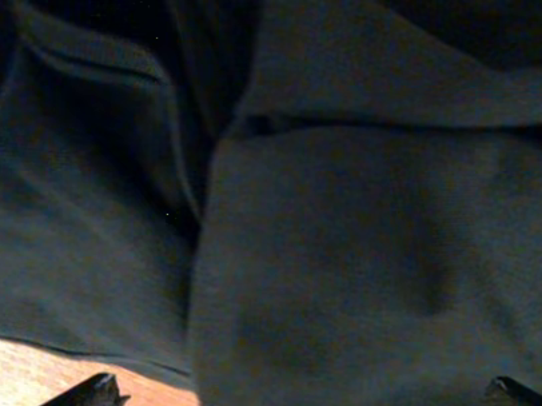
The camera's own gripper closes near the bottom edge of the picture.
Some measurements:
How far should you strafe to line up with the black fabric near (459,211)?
5.4 cm right
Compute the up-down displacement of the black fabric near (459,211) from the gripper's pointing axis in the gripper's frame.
1.8 cm up
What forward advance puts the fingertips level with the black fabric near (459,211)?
Around 6.7 cm
